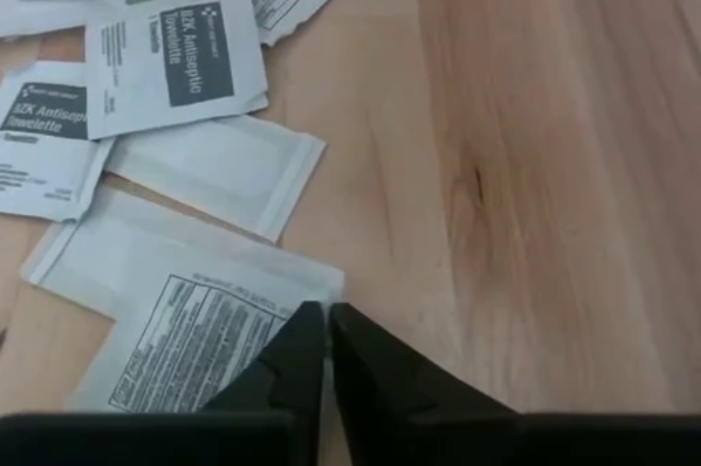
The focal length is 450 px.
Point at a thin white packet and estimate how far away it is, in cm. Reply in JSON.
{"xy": [29, 161], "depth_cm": 13.6}
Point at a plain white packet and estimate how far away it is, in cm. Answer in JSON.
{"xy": [81, 258], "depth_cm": 12.4}
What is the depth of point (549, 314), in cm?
10.5
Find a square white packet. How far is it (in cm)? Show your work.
Pixel: (176, 70)
Endpoints: (86, 75), (258, 46)
Apparent span = sqrt((258 - 86)^2 + (75 - 46)^2) = 174 px
True span ≈ 5.6 cm
Depth = focal length * true span / apparent span = 450 * 5.6 / 174 = 14.5 cm
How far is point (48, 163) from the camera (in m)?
0.135
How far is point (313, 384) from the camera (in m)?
0.066
